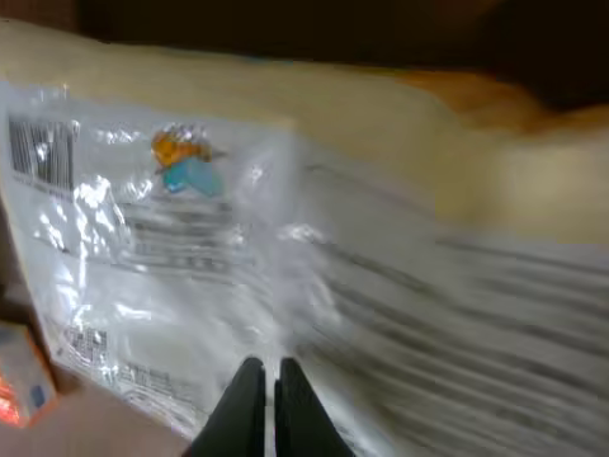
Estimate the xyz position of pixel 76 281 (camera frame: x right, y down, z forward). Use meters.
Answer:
(-0.064, 0.015, 0.111)

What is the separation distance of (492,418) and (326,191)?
60mm

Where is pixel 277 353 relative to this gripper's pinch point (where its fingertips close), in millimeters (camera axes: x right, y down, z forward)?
(2, -4, 6)

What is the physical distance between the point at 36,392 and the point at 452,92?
0.797ft

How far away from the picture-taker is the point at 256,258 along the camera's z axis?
3.62 inches

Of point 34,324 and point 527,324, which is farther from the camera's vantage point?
point 34,324

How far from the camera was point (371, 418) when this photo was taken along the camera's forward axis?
99mm

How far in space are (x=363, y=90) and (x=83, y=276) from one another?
0.289 ft

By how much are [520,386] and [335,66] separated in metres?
0.082

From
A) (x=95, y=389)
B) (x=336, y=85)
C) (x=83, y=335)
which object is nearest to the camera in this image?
(x=336, y=85)

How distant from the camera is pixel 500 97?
8.7 centimetres

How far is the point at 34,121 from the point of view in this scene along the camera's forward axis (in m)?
0.093

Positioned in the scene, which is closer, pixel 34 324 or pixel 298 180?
pixel 298 180

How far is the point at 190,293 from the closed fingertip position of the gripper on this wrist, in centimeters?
2.8

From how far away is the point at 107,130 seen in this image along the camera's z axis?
86 millimetres

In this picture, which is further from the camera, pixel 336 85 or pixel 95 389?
pixel 95 389

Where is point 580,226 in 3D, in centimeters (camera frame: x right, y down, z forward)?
(4.6, 0.0, 7.2)

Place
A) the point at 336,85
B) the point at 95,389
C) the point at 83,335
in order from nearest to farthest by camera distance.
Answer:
1. the point at 336,85
2. the point at 83,335
3. the point at 95,389

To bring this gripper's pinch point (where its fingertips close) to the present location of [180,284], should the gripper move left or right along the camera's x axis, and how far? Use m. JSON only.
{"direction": "left", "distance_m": 0.022}

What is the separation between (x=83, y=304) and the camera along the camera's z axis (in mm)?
114

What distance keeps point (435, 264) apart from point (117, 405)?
18.4 cm

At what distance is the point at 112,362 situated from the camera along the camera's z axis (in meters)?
0.119

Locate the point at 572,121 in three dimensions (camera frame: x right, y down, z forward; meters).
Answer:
(0.051, -0.021, 0.083)

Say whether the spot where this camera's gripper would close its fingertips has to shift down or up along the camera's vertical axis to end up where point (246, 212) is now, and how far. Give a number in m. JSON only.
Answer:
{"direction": "up", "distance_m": 0.038}

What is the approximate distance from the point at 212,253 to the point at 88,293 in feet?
0.150

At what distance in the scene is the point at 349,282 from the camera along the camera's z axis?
0.087 m

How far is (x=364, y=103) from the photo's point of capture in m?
0.076
